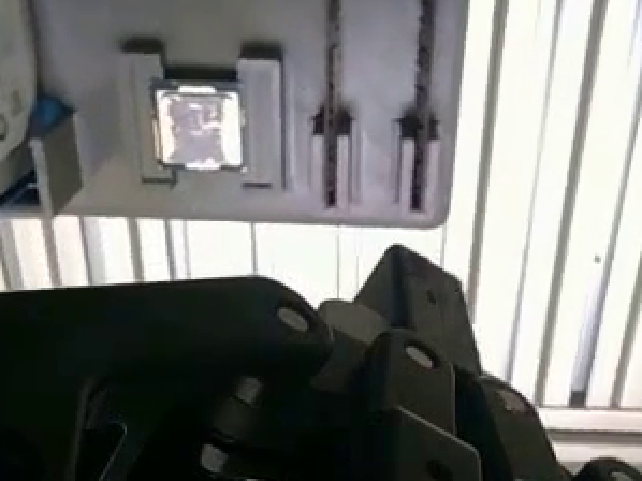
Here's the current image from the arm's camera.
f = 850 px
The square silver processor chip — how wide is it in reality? 1.4 in
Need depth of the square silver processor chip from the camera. 13.4 in
